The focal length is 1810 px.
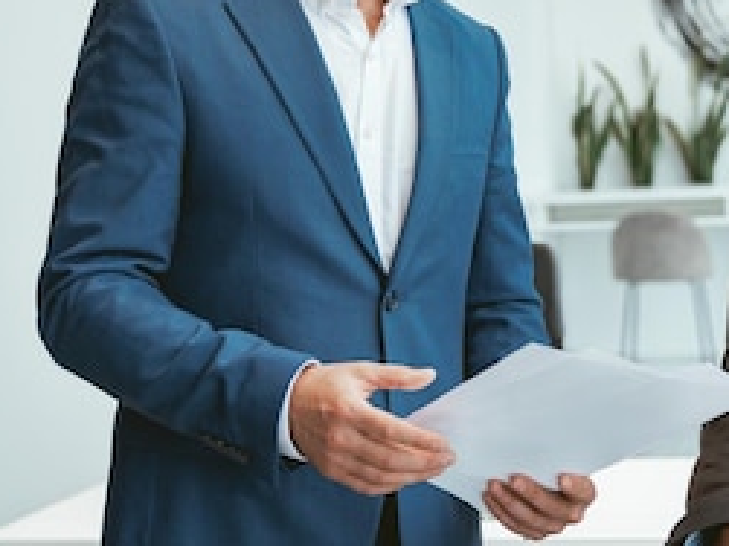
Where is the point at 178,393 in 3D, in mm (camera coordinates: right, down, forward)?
(-156, 101, 1527)

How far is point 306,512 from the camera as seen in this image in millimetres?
1662

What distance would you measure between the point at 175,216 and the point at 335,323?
17 centimetres

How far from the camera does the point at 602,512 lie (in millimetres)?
2895

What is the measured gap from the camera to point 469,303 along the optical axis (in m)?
1.86

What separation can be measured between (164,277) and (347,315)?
17 centimetres

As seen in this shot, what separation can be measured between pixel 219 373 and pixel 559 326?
4.06 metres

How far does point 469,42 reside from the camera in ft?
5.97

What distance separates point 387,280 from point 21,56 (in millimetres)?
2616

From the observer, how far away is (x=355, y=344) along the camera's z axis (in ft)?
5.47

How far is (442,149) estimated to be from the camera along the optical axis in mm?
1717

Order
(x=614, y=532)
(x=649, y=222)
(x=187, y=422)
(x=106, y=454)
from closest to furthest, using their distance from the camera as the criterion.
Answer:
(x=187, y=422), (x=614, y=532), (x=106, y=454), (x=649, y=222)

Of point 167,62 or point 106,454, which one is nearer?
point 167,62

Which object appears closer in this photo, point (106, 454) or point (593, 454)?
point (593, 454)

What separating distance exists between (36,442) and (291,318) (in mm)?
2677

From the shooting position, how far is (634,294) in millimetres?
9459

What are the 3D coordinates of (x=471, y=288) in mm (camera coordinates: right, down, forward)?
(111, 16, 1861)

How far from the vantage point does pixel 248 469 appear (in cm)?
165

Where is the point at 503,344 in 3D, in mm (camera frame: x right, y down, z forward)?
(141, 72, 1828)

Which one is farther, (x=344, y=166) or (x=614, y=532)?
(x=614, y=532)

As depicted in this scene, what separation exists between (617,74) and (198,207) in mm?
8374

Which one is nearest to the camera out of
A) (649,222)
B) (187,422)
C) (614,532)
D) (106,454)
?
(187,422)

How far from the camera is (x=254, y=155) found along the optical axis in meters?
1.62
